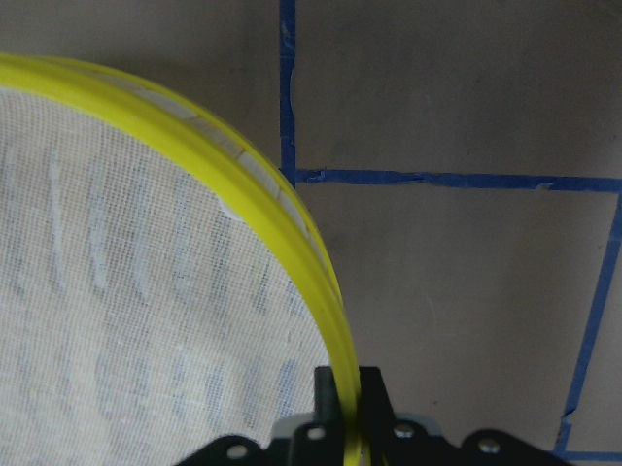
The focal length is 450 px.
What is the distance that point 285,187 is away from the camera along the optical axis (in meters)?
0.14

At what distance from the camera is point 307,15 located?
28.1 cm

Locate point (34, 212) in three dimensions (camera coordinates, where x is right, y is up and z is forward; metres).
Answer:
(-0.091, 0.007, 0.147)

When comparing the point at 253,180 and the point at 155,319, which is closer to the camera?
the point at 253,180

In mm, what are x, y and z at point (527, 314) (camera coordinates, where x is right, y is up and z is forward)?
(163, -62, 344)

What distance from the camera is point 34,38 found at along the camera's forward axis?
28.8 cm

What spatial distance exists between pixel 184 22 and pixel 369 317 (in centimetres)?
24.2

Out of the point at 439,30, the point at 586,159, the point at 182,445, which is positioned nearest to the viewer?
the point at 182,445

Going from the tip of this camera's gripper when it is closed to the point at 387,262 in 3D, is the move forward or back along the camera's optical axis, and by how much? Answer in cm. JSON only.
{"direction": "forward", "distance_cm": 17.3}

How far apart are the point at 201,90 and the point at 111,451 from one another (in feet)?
0.71

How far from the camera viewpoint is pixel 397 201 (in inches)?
12.50

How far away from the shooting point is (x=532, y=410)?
1.222ft

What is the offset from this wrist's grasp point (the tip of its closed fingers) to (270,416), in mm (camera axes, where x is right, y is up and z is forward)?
(-28, -11, 9)

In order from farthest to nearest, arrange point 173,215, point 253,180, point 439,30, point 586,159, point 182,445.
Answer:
point 586,159
point 439,30
point 182,445
point 173,215
point 253,180

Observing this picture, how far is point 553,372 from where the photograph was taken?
0.36 m

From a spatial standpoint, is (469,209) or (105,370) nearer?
(105,370)

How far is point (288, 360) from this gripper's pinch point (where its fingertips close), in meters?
0.02

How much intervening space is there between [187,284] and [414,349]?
0.25 m

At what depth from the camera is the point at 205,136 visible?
0.383 feet

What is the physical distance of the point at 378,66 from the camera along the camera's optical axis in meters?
0.29

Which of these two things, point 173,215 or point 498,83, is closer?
point 173,215

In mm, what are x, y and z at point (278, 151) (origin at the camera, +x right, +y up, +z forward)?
(-24, 55, 308)

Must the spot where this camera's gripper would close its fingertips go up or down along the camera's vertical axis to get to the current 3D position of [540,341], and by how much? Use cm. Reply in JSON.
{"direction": "down", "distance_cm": 2.7}

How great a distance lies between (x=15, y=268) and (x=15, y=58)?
0.07 metres

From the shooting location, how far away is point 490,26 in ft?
0.92

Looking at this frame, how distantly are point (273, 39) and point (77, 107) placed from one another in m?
0.20

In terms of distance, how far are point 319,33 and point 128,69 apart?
12.5 cm
